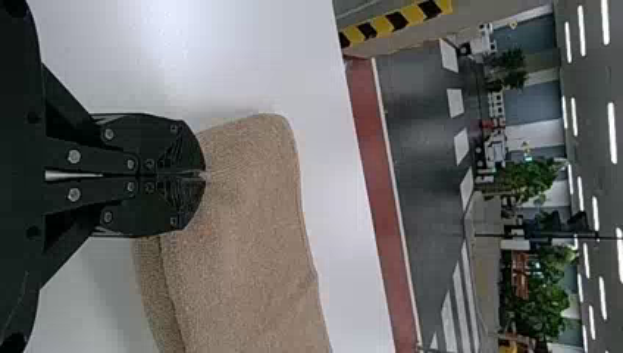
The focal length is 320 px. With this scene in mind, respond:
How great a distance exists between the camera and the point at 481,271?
7017 mm

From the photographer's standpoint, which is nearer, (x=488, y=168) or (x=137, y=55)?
(x=137, y=55)

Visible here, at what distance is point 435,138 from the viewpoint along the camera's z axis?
4.81 metres

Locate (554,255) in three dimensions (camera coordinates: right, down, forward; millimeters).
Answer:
(8616, 2839, 11166)

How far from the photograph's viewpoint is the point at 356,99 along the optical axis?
2.60m

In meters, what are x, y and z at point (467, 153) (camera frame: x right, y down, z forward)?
(3.693, -0.507, 7.491)

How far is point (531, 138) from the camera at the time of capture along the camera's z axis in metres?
12.53

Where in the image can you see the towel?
(246, 221)

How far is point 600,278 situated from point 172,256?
1222.0 centimetres

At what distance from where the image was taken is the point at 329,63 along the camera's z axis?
1.528 ft

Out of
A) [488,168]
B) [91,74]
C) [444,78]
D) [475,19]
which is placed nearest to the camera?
[91,74]

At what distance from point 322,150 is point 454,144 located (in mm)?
6403

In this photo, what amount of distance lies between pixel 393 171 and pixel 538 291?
30.587 feet

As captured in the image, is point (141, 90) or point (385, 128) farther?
point (385, 128)

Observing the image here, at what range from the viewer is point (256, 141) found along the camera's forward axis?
278 mm

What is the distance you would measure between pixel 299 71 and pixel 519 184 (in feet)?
29.46

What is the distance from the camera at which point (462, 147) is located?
678.9 centimetres

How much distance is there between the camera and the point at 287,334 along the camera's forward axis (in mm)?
308
